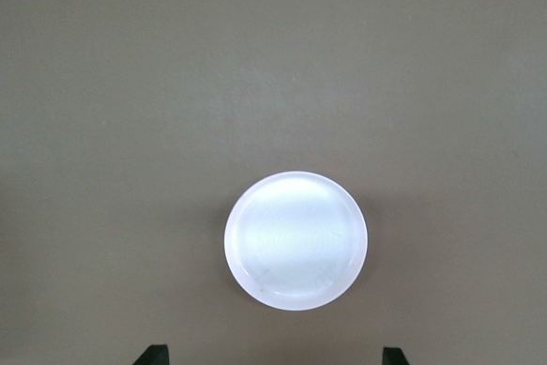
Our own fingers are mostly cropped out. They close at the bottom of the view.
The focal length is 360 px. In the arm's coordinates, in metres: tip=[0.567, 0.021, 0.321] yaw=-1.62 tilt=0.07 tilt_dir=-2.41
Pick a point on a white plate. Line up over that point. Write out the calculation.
White plate: pixel (296, 239)
Going straight down, the gripper lands at: (280, 229)
Gap right in the picture ≈ 0.021 m
Gap up in the picture ≈ -0.014 m
Picture right, in the arm's axes = (cos(yaw), sin(yaw)) = (cos(-1.62), sin(-1.62)) = (-0.049, -0.999)
Picture up, in the arm's axes = (-sin(yaw), cos(yaw)) = (0.999, -0.049)
Move = gap right × picture right + gap up × picture up = 0.021 × (-0.049, -0.999) + (-0.014) × (0.999, -0.049) = (-0.015, -0.020) m
Target = tip + move = (0.567, 0.021) + (-0.015, -0.020) = (0.552, 0.001) m
Distance to move = √((-0.015)² + (-0.020)²) = 0.025 m
Lined up before the move (within 0.02 m)? 0.025 ≥ 0.02, so no
